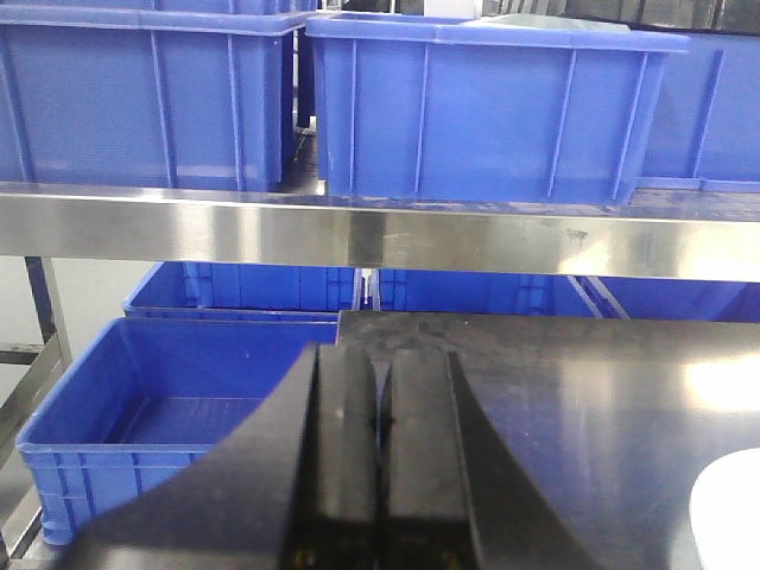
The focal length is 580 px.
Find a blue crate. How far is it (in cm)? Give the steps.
Pixel: (439, 109)
Edge pixels: (317, 102), (651, 119)
Apparent span = √((651 - 317)² + (119 - 102)²) = 334 px
True span ≈ 32.3 cm
Depth = focal length · true span / apparent span = 580 · 32.3 / 334 = 56.1 cm
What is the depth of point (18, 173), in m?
0.557
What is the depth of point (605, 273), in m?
0.547
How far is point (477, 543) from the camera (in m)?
0.066
